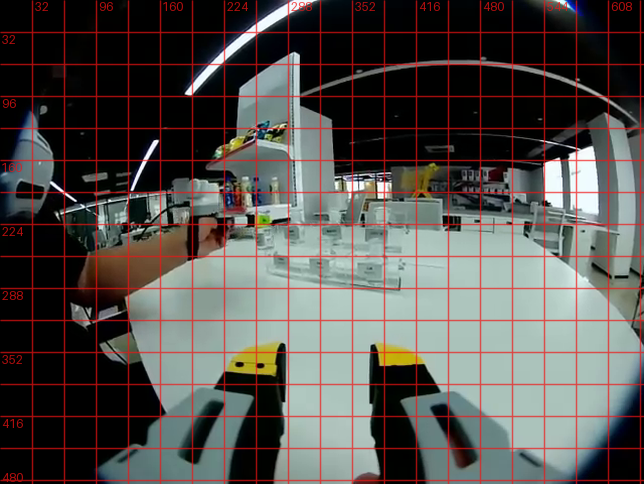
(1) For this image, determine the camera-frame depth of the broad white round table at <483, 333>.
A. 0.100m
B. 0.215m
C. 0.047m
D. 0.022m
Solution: B
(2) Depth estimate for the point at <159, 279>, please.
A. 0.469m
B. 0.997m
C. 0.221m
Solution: A
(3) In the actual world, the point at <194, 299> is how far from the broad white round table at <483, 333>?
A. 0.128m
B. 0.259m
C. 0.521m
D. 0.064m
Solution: C
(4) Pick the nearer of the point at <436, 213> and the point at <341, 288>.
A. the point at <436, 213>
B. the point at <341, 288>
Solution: B
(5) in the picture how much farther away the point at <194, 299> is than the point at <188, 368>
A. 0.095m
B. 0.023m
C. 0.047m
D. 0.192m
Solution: D
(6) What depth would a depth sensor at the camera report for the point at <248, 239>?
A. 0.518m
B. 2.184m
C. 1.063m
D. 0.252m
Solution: C
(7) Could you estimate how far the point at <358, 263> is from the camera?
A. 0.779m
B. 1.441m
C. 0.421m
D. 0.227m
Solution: C
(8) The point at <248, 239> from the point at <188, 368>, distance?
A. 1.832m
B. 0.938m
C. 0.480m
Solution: B
